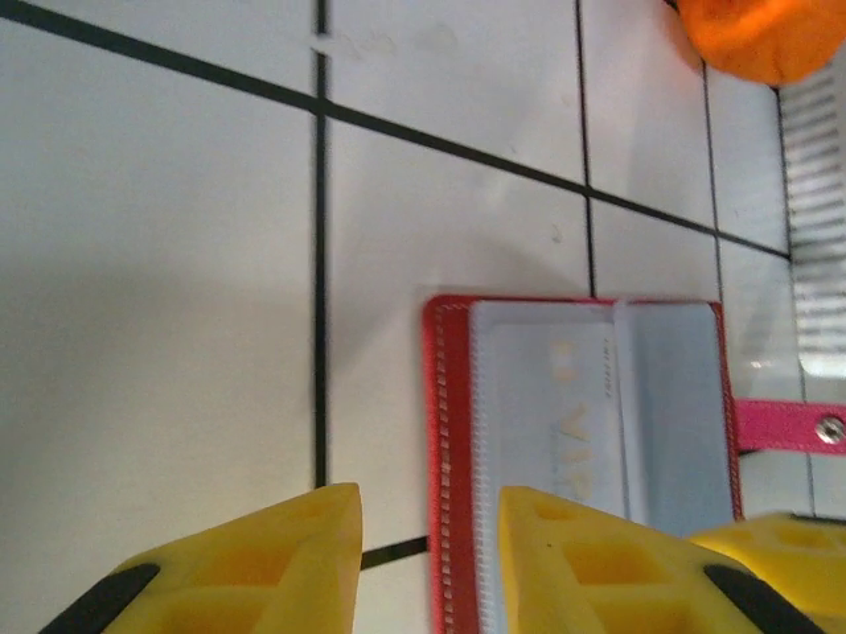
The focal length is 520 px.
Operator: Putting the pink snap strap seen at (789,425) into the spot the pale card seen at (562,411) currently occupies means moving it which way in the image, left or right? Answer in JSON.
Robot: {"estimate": "left"}
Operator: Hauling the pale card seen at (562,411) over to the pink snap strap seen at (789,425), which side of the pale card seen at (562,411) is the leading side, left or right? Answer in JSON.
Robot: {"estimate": "right"}
